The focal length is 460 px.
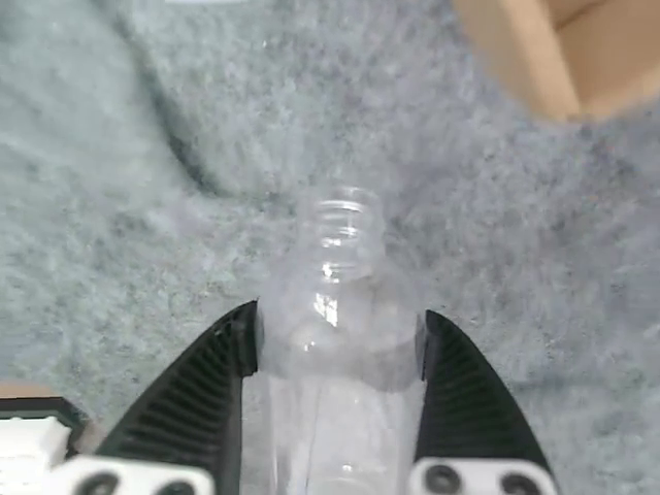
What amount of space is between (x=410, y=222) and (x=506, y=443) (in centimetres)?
8.1

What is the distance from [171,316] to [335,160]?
84 millimetres

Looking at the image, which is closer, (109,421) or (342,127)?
(342,127)

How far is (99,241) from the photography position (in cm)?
15.9

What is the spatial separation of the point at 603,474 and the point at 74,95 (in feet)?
0.809

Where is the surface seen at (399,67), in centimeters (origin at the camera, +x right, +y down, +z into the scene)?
(1.7, -5.2, 13.3)

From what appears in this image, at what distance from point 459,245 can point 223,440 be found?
0.322 feet

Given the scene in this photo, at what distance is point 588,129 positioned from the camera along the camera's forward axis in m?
0.138

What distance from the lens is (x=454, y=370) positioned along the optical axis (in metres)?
0.106

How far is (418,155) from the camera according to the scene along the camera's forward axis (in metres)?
0.143

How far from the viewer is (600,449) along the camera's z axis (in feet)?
0.631

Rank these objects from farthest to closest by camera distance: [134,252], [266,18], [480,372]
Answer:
[134,252]
[266,18]
[480,372]

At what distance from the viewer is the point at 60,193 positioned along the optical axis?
0.153 meters

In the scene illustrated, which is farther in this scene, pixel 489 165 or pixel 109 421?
pixel 109 421

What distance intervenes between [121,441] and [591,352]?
0.159 m

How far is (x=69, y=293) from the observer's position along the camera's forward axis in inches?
6.65

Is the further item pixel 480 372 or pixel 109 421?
pixel 109 421

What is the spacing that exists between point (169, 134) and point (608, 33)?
0.386 ft

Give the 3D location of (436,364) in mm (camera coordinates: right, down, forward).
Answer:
(23, 27, 109)

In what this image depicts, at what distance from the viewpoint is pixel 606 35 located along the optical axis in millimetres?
94

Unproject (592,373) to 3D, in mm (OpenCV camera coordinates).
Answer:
(95, 47, 176)

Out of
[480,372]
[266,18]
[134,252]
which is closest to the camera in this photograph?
[480,372]

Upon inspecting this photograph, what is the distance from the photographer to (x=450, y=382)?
0.102m
